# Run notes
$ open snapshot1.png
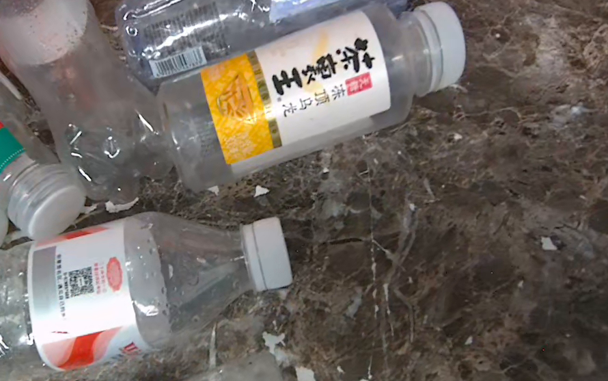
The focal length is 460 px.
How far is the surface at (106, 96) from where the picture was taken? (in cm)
22.4
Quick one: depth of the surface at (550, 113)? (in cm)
28.2
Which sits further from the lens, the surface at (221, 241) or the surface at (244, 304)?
surface at (244, 304)
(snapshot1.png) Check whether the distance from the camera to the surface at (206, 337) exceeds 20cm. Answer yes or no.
yes
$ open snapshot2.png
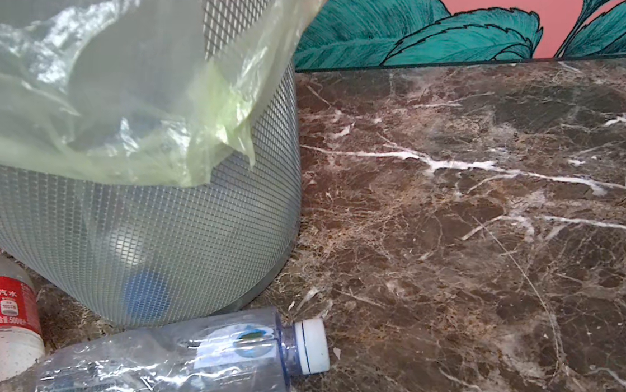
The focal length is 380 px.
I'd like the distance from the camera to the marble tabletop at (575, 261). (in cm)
29.2
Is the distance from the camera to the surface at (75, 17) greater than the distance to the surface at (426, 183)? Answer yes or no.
no
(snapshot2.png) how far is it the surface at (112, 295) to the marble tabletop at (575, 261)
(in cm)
33.3
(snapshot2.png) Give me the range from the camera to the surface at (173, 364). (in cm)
20.9
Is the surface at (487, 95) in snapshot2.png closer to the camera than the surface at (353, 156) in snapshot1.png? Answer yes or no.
no
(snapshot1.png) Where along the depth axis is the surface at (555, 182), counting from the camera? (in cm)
27.2
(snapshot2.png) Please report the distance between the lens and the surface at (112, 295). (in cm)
23.0
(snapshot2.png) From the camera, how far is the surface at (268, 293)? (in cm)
29.4
